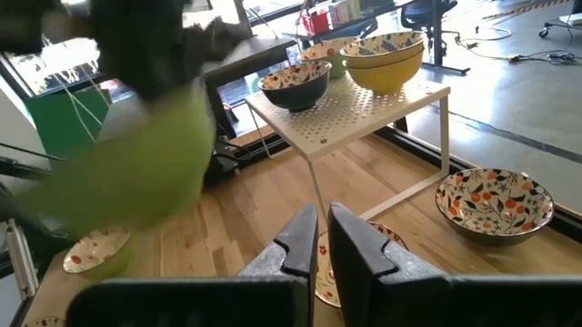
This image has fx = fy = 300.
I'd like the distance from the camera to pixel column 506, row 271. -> Roughly 0.334 metres
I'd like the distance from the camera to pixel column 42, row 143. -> Roughly 2.801 metres
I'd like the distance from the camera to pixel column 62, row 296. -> Roughly 0.499 metres
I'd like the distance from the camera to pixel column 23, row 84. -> Roughly 2.737 metres
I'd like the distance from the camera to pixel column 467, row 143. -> Roughly 1.944 metres
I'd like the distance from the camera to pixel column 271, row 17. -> Roughly 2.804 metres
